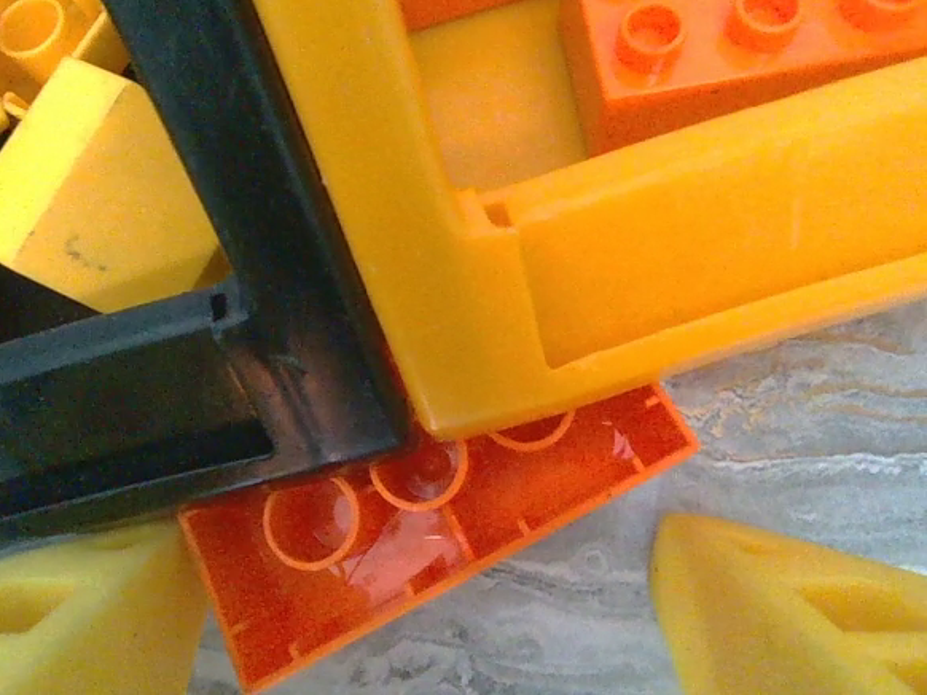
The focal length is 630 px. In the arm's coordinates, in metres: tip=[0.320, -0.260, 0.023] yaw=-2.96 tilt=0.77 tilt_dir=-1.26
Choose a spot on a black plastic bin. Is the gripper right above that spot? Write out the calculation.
Black plastic bin: pixel (226, 184)
Where the gripper would land: (433, 548)
Offset right in the picture ≈ -0.012 m
Offset up in the picture ≈ 0.033 m
Picture right, in the arm's axes = (cos(yaw), sin(yaw)) = (cos(-2.96), sin(-2.96)) = (-0.984, -0.181)
Picture up, in the arm's axes = (-sin(yaw), cos(yaw)) = (0.181, -0.984)
Move = offset right × picture right + offset up × picture up = -0.012 × (-0.984, -0.181) + 0.033 × (0.181, -0.984) = (0.018, -0.030) m
New position = tip + move = (0.320, -0.260) + (0.018, -0.030) = (0.338, -0.290) m
Distance to move = √(0.018² + (-0.030)²) = 0.035 m
Lined up (within 0.02 m)? 0.035 ≥ 0.02, so no
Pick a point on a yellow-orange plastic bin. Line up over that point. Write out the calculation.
Yellow-orange plastic bin: pixel (386, 235)
Where the gripper would land: (433, 548)
Offset right in the picture ≈ 0.001 m
Offset up in the picture ≈ 0.029 m
Picture right, in the arm's axes = (cos(yaw), sin(yaw)) = (cos(-2.96), sin(-2.96)) = (-0.984, -0.181)
Picture up, in the arm's axes = (-sin(yaw), cos(yaw)) = (0.181, -0.984)
Move = offset right × picture right + offset up × picture up = 0.001 × (-0.984, -0.181) + 0.029 × (0.181, -0.984) = (0.004, -0.029) m
New position = tip + move = (0.320, -0.260) + (0.004, -0.029) = (0.324, -0.289) m
Distance to move = √(0.004² + (-0.029)²) = 0.029 m
Lined up already (within 0.02 m)? 0.029 ≥ 0.02, so no
